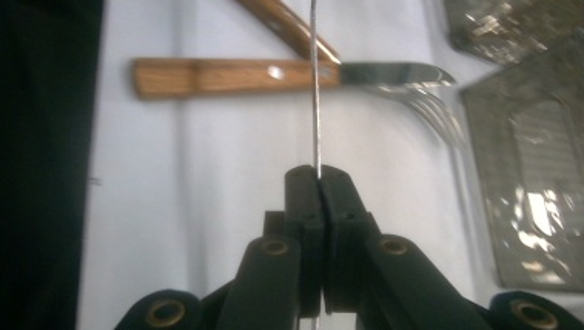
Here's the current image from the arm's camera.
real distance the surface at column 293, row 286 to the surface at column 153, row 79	4 inches.
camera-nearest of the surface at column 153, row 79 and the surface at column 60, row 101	The surface at column 153, row 79.
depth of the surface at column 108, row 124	5 inches.
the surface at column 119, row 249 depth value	5 inches.
